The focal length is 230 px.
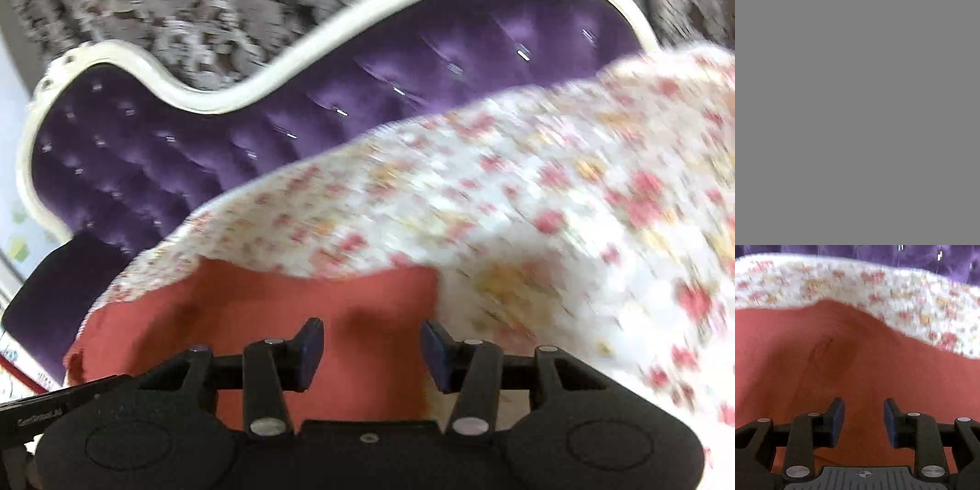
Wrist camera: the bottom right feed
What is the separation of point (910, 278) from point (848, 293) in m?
0.157

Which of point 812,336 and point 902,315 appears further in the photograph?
point 902,315

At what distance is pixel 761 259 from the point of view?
1.424 ft

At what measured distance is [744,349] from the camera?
0.215 metres

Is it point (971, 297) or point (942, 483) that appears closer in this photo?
point (942, 483)

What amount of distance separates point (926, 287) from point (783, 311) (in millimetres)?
286

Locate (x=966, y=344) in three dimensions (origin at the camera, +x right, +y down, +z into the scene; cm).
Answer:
(15.9, -3.2, 30.9)

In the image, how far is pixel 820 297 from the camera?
0.351 metres

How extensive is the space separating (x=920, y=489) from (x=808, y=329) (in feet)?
0.720

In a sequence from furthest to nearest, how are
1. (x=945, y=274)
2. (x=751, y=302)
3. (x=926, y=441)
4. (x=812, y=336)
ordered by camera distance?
(x=945, y=274) → (x=751, y=302) → (x=812, y=336) → (x=926, y=441)

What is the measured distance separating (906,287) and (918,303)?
56mm

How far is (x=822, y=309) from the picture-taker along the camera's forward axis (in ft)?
0.900

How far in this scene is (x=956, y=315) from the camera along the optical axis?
365mm

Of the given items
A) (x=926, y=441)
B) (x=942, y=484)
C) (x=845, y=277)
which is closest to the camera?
(x=942, y=484)

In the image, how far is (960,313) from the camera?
374 millimetres

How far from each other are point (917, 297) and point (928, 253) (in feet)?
0.536

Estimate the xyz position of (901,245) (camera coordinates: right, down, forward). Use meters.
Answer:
(0.097, -0.273, 0.458)

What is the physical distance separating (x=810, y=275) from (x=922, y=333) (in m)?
0.239

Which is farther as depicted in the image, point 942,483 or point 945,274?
point 945,274

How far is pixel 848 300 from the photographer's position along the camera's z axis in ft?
1.149

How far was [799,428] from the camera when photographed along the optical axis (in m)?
0.089

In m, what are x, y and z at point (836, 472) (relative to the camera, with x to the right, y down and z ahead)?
(-0.006, 0.032, 0.064)

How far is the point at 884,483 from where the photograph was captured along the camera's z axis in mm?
59
